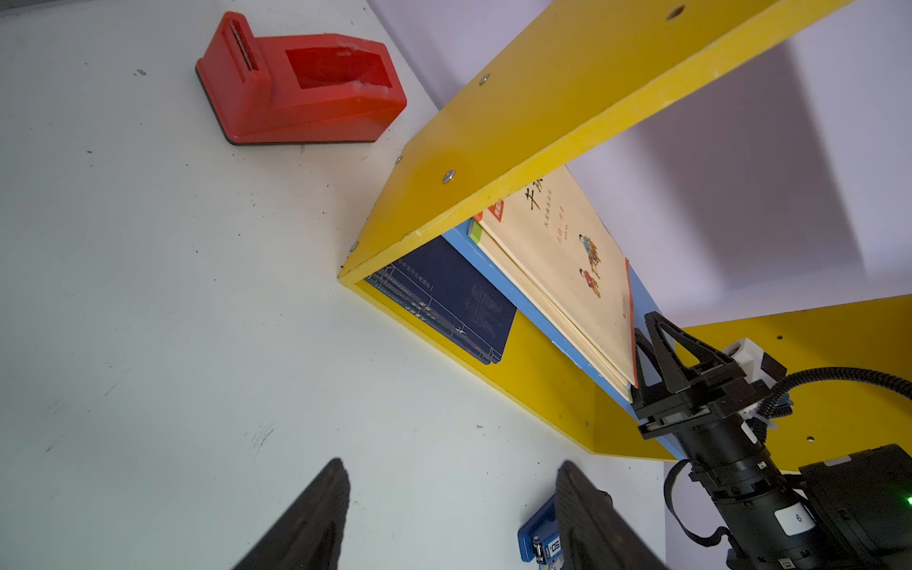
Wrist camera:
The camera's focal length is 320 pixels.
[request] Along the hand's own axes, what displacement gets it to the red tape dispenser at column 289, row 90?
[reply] left: 125 mm, up: 107 mm, forward: 224 mm
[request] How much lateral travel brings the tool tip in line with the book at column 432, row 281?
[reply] left: 20 mm
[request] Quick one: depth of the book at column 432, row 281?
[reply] 335 mm
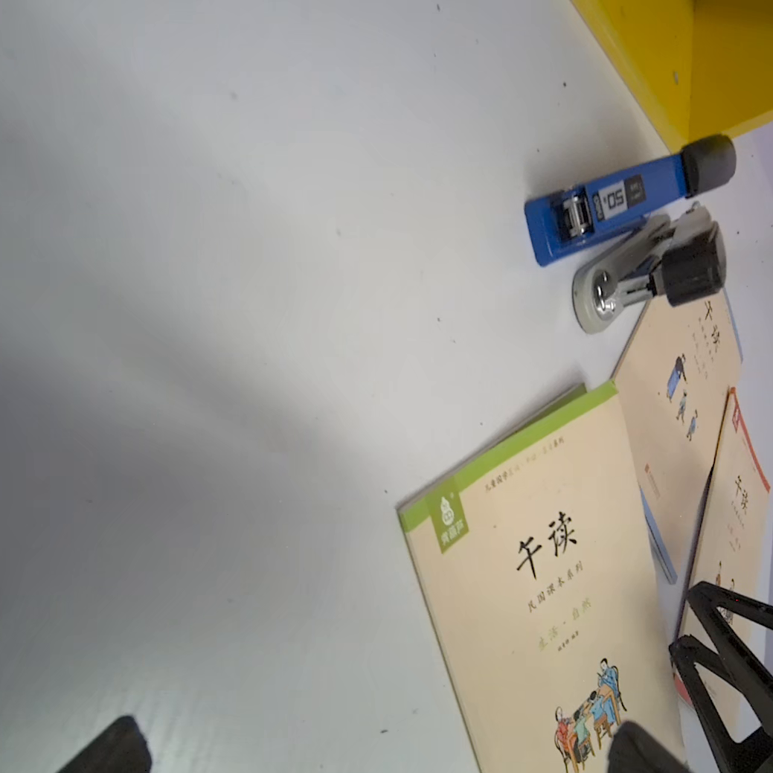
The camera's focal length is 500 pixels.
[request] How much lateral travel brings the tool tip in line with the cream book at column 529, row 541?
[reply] right: 79 mm
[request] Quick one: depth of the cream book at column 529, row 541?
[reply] 256 mm
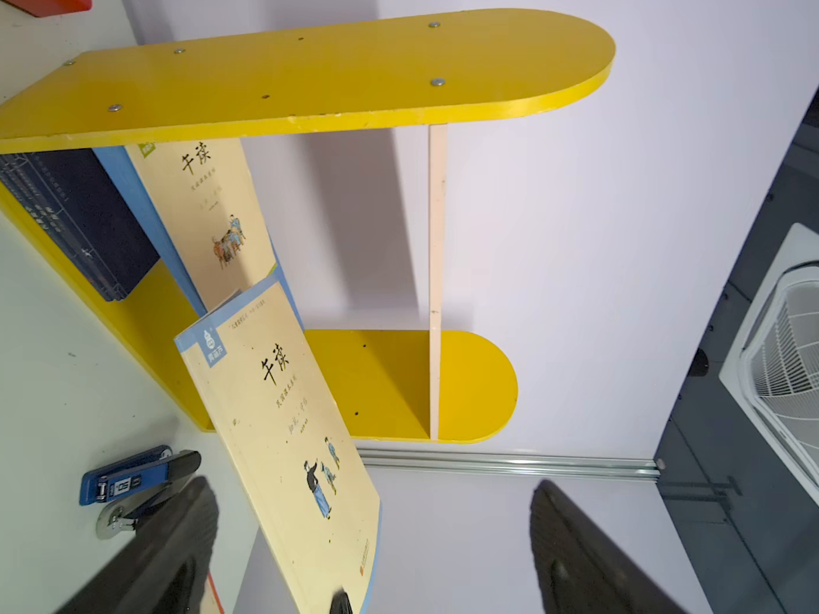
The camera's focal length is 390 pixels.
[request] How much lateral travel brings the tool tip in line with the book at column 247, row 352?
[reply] left: 90 mm
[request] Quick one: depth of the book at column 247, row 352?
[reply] 283 mm
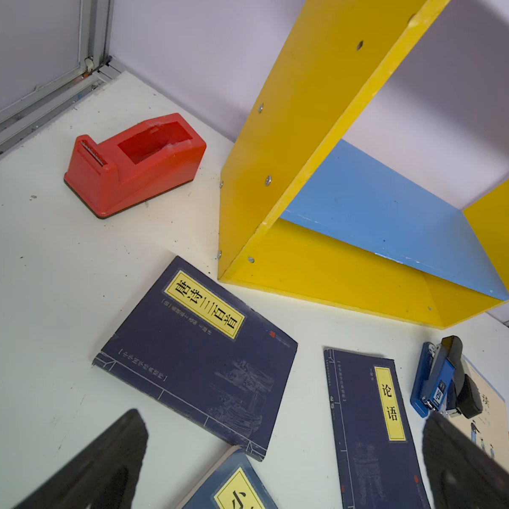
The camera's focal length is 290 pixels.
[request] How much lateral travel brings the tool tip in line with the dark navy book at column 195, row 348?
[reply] left: 96 mm
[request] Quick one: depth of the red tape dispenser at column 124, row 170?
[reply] 316 mm
